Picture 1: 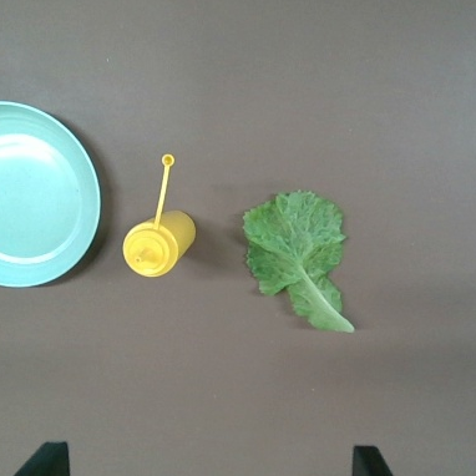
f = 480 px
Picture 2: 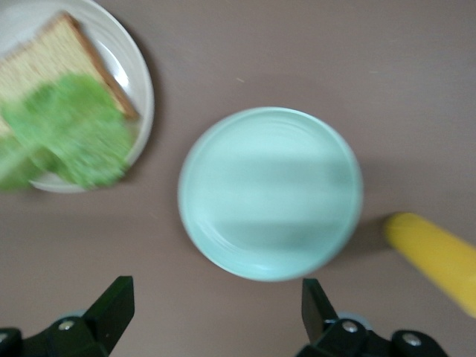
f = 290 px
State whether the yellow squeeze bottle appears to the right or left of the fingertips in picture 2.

Right.

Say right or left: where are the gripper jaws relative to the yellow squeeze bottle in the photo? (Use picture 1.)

Right.

